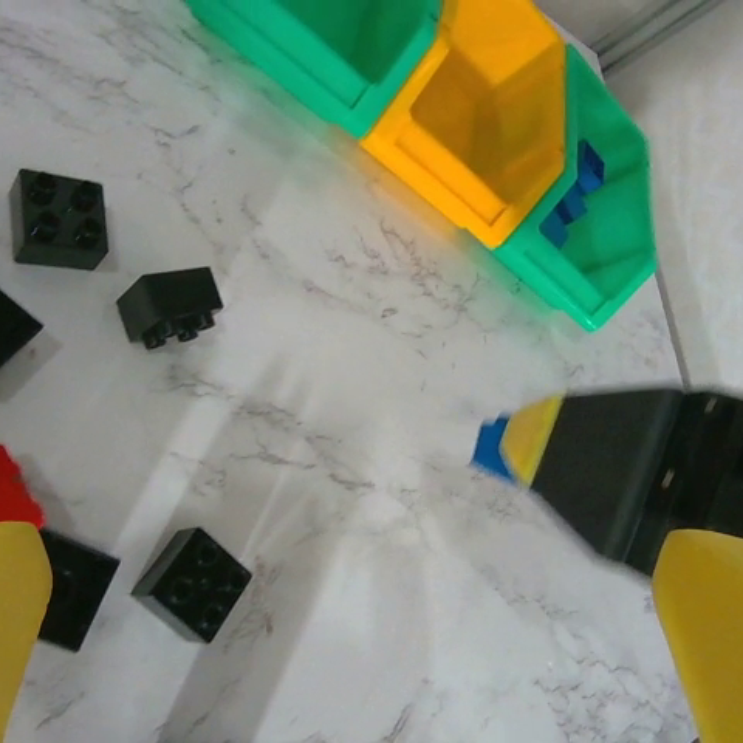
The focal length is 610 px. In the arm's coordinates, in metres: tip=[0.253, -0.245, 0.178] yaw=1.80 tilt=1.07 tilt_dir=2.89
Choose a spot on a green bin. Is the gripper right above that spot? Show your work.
Green bin: pixel (313, 53)
Going straight down, the gripper lands at: (67, 578)
Gap right in the picture ≈ 0.071 m
Gap up in the picture ≈ 0.269 m
Picture right, in the arm's axes = (cos(yaw), sin(yaw)) = (cos(1.80), sin(1.80)) = (-0.227, 0.974)
Picture up, in the arm's axes = (-sin(yaw), cos(yaw)) = (-0.974, -0.227)
Move = gap right * picture right + gap up * picture up = 0.071 * (-0.227, 0.974) + 0.269 * (-0.974, -0.227) = (-0.278, 0.008) m
Goal = tip + move = (0.253, -0.245) + (-0.278, 0.008) = (-0.025, -0.237) m
Distance to move = sqrt((-0.278)^2 + 0.008^2) = 0.278 m
Lined up (within 0.02 m)? 0.278 >= 0.02, so no
